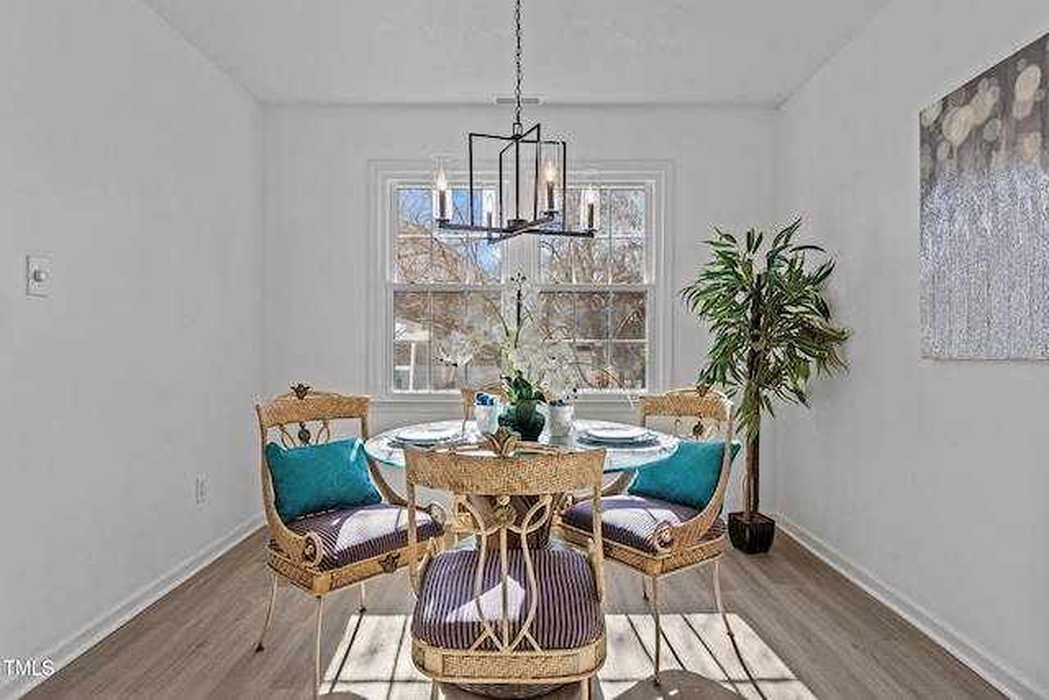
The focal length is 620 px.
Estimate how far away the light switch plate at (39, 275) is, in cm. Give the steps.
Endpoints: (37, 255), (37, 296)
Actual size ≈ 14.5 cm
Apparent size = 296 - 255 = 41 px
Depth = focal length × actual size / apparent size = 620 × 14.5 / 41 = 219.3 cm
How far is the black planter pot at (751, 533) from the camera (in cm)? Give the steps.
Endpoints: (727, 530), (775, 530)
Actual size ≈ 27.1 cm
Apparent size = 775 - 727 = 48 px
Depth = focal length × actual size / apparent size = 620 × 27.1 / 48 = 350.0 cm
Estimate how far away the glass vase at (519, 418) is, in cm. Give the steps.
Endpoints: (499, 420), (545, 420)
Actual size ≈ 17.3 cm
Apparent size = 545 - 499 = 46 px
Depth = focal length × actual size / apparent size = 620 × 17.3 / 46 = 233.2 cm
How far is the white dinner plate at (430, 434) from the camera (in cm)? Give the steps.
Endpoints: (395, 432), (458, 436)
Actual size ≈ 25.8 cm
Apparent size = √((458 - 395)² + (436 - 432)²) = 63 px
Depth = focal length × actual size / apparent size = 620 × 25.8 / 63 = 253.9 cm
